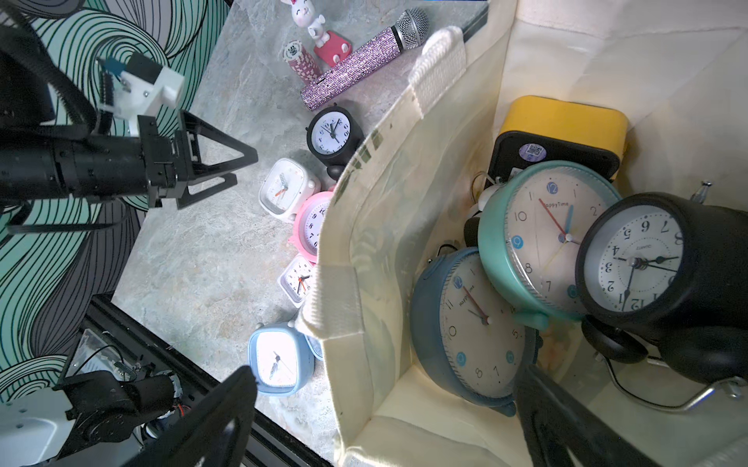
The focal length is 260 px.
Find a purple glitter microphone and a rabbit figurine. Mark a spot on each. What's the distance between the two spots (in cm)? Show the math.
Purple glitter microphone: pixel (403, 36), depth: about 42.5 cm
Rabbit figurine: pixel (313, 21), depth: about 46.1 cm
Difference across the image: about 16.4 cm
Depth difference = 46.1 - 42.5 = 3.6 cm
Distance = sqrt(difference across the image^2 + depth difference^2) = sqrt(16.4^2 + 3.6^2) = 16.8 cm
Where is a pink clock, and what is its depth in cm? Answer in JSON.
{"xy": [307, 224], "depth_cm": 42.2}
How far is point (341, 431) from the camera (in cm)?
12.5
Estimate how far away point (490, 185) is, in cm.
29.5
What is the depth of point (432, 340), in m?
0.209
